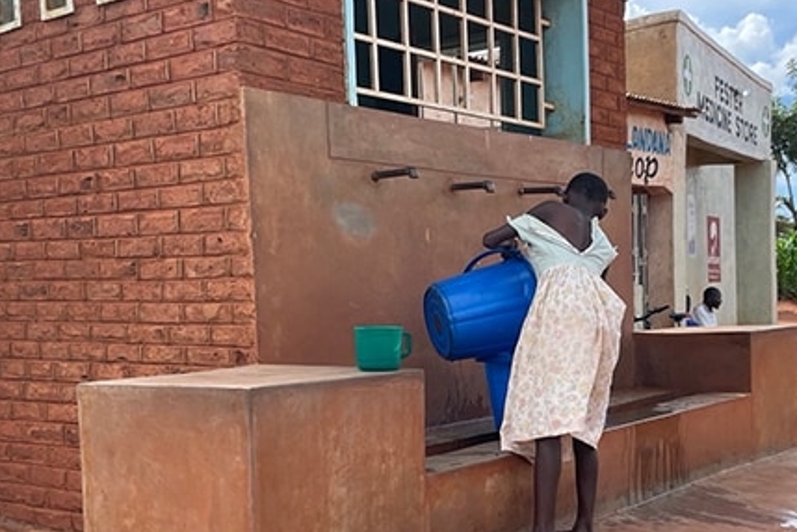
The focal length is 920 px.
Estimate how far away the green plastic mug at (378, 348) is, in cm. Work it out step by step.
Edge pixels: (353, 348), (412, 348)
Physical size ≈ 20.5 cm
Apparent size = 412 - 353 = 59 px
Depth = focal length * physical size / apparent size = 920 * 20.5 / 59 = 319.7 cm
